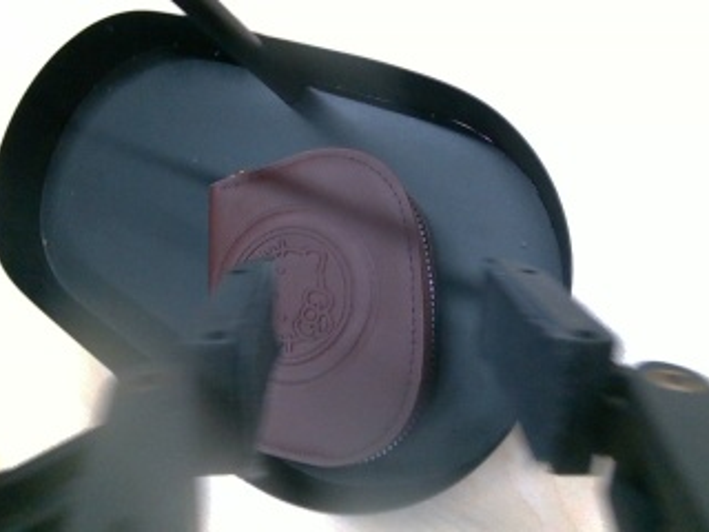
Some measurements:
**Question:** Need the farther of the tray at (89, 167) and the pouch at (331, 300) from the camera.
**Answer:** The tray.

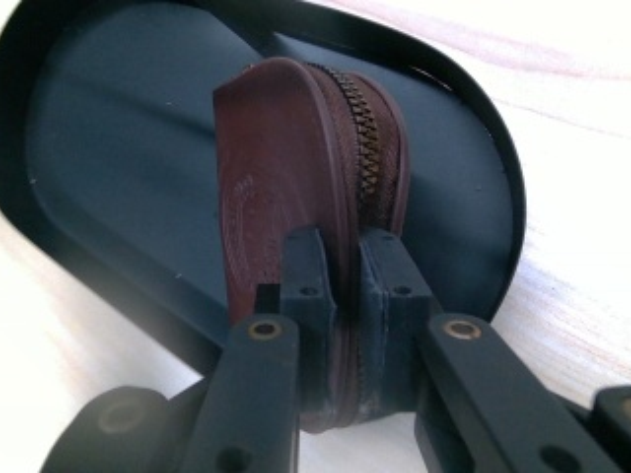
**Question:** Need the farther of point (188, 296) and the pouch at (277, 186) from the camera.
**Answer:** Point (188, 296).

